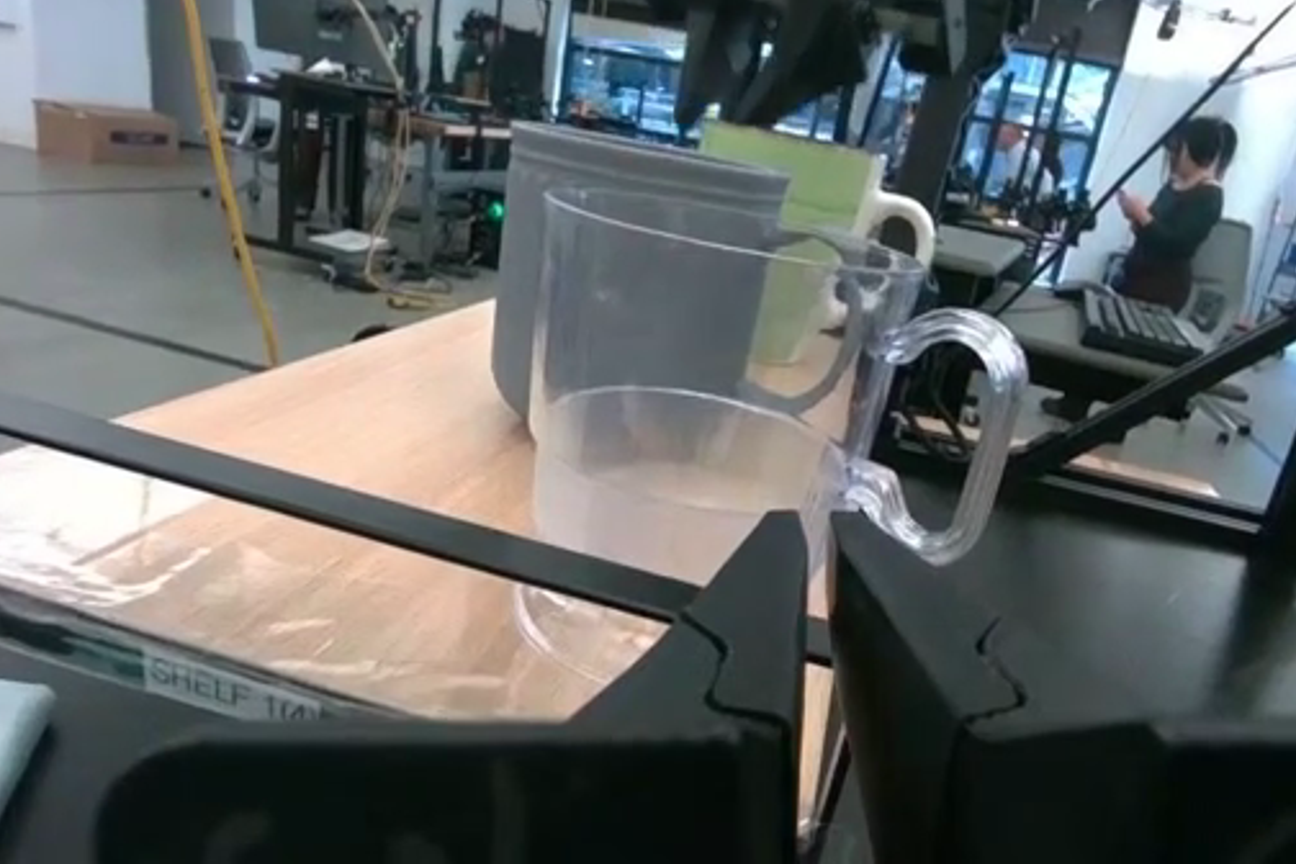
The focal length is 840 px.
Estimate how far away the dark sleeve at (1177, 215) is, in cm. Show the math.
Physical span ≈ 25.2 cm
Opposite edges: (1156, 200), (1207, 236)
Span in pixels = √((1207 - 1156)² + (236 - 200)²) = 62 px
Distance from the camera = focal length × physical span / span in pixels = 840 × 25.2 / 62 = 341.4 cm
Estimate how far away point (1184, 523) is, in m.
0.702
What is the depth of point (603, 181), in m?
0.226
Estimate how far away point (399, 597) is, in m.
0.169
